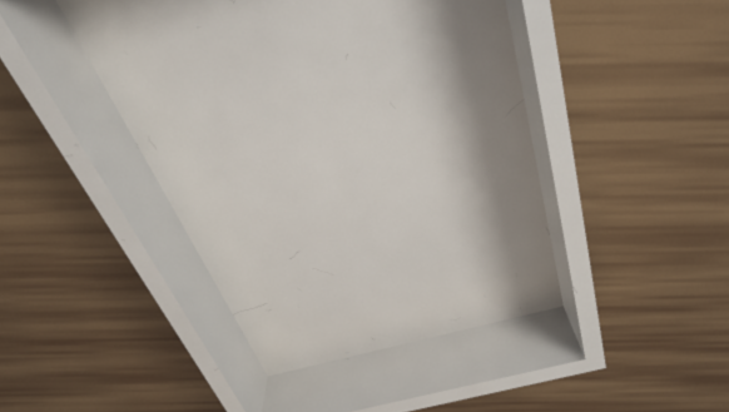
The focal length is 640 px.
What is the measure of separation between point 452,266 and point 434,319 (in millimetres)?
30

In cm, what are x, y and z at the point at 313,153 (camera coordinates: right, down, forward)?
(-1.9, -1.9, 23.4)

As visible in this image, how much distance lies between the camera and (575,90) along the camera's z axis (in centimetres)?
22.5

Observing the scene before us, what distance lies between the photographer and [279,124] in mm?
228

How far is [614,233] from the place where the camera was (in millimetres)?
256

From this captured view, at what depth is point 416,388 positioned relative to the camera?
258 millimetres

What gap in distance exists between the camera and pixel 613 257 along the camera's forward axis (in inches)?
10.32

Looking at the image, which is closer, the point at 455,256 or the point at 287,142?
the point at 287,142

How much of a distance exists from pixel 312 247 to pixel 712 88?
158 millimetres

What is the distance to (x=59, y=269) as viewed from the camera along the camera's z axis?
0.868ft

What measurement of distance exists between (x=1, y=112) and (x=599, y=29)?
210 millimetres

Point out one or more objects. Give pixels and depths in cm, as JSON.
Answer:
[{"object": "tray", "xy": [317, 153], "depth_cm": 23.4}]

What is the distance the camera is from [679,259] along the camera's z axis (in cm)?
26.3

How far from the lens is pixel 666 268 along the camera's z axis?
26.5cm

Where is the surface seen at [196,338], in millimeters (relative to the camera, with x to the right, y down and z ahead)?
(-63, 50, 238)

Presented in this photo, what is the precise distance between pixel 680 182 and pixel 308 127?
14.4 cm
